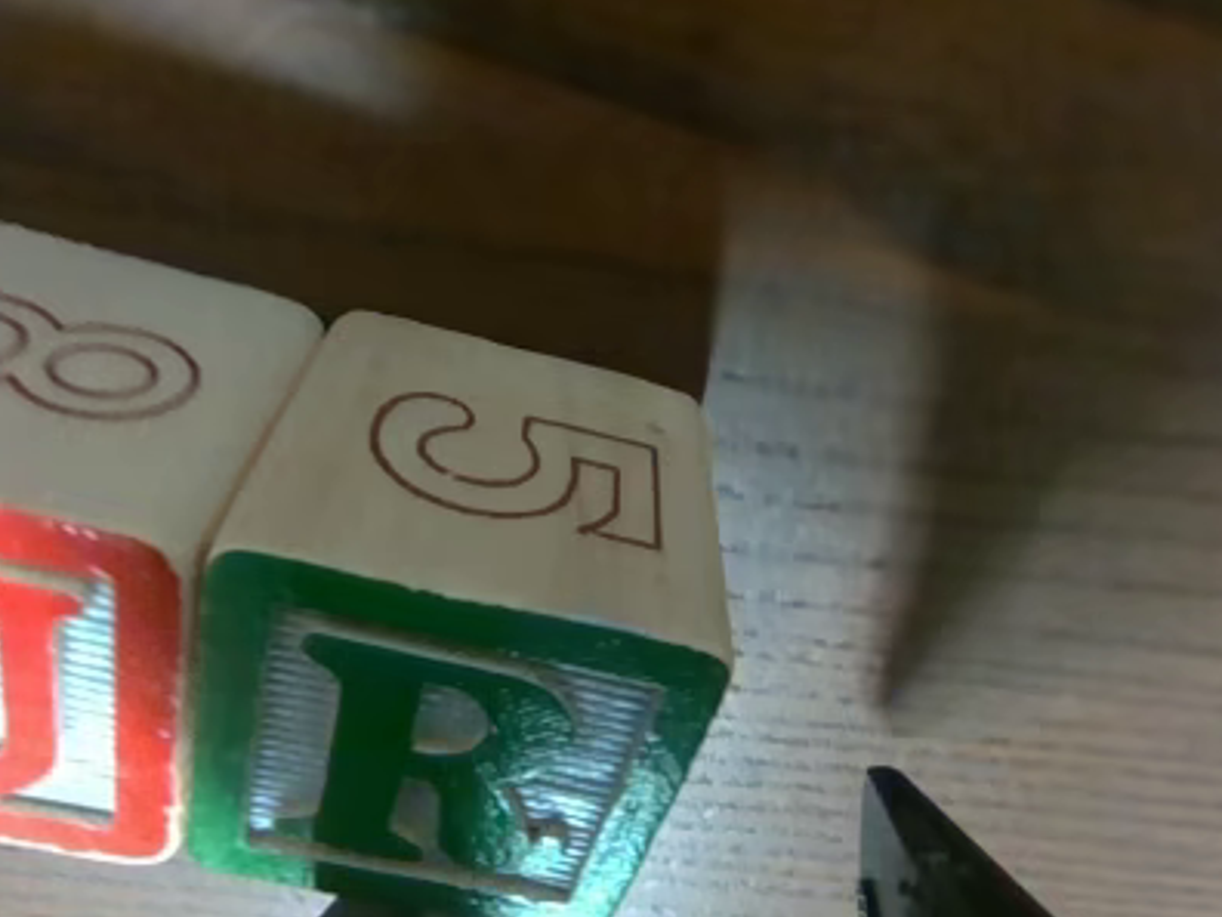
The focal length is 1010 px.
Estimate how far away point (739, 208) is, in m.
0.073
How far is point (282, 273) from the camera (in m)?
0.075
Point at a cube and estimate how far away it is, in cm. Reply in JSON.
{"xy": [464, 659], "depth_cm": 5.6}
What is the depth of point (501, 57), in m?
0.067
